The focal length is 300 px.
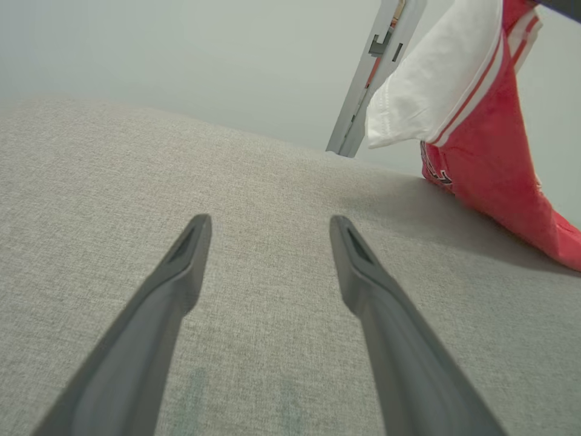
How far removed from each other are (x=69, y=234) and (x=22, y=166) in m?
0.10

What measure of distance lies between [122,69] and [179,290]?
70.3cm

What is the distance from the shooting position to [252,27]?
555mm

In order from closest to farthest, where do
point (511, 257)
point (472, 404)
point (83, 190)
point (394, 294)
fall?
1. point (472, 404)
2. point (394, 294)
3. point (83, 190)
4. point (511, 257)

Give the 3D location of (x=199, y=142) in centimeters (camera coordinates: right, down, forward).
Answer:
(-10.5, -8.8, 33.0)

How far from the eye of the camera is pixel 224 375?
156 mm

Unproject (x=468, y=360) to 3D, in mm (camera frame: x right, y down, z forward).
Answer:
(118, 95, 207)

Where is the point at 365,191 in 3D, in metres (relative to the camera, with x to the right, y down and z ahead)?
(0.084, -0.031, 0.342)

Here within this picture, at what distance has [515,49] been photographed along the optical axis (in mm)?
191

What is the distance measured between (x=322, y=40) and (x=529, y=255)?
0.50 meters

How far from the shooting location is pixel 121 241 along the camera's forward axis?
19.4cm

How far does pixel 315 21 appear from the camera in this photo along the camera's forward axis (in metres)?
0.55

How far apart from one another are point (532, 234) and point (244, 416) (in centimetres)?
32.6

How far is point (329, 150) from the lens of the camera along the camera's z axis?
720 mm

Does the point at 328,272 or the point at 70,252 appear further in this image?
the point at 328,272

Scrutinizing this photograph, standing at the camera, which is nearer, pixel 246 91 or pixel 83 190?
pixel 83 190

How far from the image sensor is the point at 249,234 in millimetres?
234

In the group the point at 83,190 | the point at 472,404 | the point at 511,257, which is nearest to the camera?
the point at 472,404

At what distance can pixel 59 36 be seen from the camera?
0.54 metres

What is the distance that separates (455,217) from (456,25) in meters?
0.22

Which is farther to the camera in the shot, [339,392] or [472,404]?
[339,392]

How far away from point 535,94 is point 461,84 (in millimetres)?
638

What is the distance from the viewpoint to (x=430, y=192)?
1.278ft
